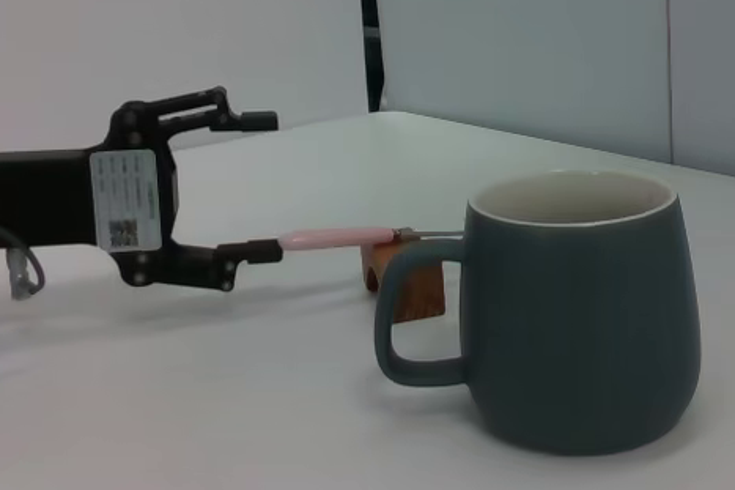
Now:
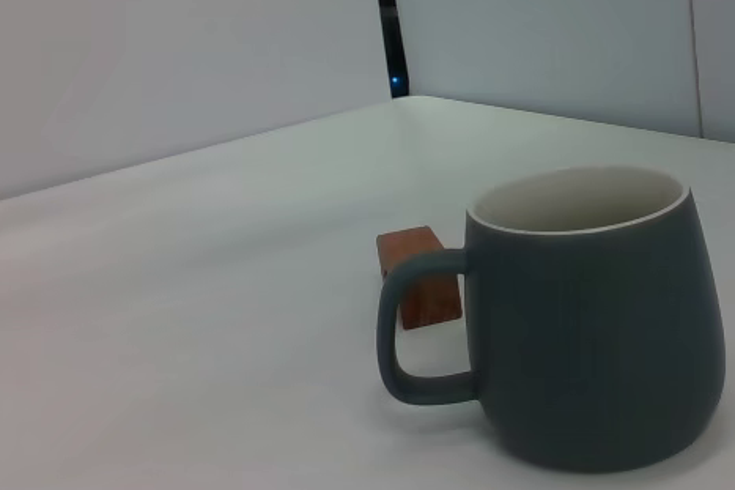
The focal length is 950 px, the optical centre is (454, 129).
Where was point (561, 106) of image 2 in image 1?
[536, 128]
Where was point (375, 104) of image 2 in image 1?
[352, 117]
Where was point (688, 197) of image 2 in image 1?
[675, 201]
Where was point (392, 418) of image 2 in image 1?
[382, 402]
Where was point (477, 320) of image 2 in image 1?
[472, 307]
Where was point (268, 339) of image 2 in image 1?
[255, 328]
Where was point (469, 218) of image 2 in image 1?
[470, 209]
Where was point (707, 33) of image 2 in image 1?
[682, 64]
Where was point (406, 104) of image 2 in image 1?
[383, 119]
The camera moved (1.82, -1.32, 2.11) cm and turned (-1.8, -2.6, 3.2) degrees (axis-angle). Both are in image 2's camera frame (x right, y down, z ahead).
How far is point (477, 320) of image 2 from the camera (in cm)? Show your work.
In image 1: (472, 307)
Lens distortion: small
Without the rotation = (472, 307) rotated by (1.8, 2.6, -3.2) degrees = (524, 274)
Disparity in x = 524 - 477 = 47 px
Pixels from centre = 524 - 454 = 70 px
Depth = (focal length * move right - pixels from centre * move ahead) / disparity = (950 * 1.82 - 70 * 2.11) / 47 = (1729 - 147.7) / 47 = 1581.3 / 47 = 33.6 cm
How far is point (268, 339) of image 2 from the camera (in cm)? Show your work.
In image 1: (255, 328)
Lens distortion: small
Without the rotation = (255, 328) rotated by (1.8, 2.6, -3.2) degrees = (311, 305)
Disparity in x = 311 - 268 = 43 px
Pixels from centre = 311 - 454 = -143 px
Depth = (focal length * move right - pixels from centre * move ahead) / disparity = (950 * 1.82 - (-143) * 2.11) / 43 = (1729 - (-301.73)) / 43 = 2030.73 / 43 = 47.2 cm
